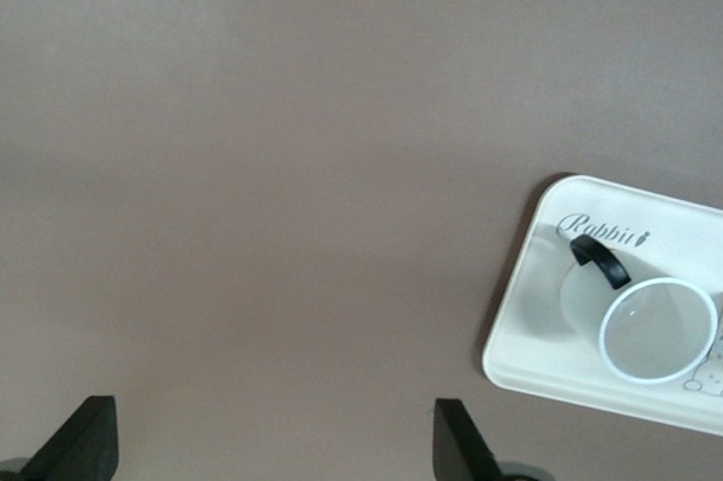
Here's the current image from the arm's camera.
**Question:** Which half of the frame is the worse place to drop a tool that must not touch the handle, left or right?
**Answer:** right

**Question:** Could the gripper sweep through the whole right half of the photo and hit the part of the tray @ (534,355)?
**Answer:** yes

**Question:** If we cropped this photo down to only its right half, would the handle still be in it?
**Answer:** yes

